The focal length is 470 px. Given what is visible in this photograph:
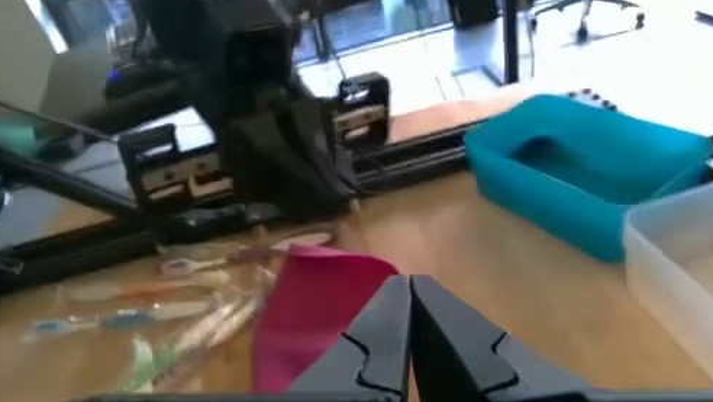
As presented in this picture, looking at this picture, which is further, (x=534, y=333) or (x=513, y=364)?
(x=534, y=333)

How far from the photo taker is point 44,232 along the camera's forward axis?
1.941ft

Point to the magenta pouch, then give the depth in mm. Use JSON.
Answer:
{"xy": [316, 312], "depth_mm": 379}

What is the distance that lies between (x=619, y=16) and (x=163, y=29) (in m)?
3.434

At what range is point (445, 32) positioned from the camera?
3361 mm

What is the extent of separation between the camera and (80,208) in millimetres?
633

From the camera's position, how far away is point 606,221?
0.356 meters

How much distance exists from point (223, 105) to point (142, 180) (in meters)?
0.068

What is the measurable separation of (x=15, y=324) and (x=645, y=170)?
63.5 cm

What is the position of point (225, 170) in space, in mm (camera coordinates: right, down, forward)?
(-82, -19, 302)

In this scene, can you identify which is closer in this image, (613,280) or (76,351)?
(613,280)

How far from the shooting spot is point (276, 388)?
0.328 metres

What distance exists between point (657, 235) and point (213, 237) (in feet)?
1.377

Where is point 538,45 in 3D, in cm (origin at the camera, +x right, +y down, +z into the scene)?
(114.7, -97.5, 294.9)

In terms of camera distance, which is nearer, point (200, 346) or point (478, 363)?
point (478, 363)

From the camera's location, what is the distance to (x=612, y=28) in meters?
2.909

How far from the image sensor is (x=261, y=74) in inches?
12.28

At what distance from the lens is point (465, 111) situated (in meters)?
0.651
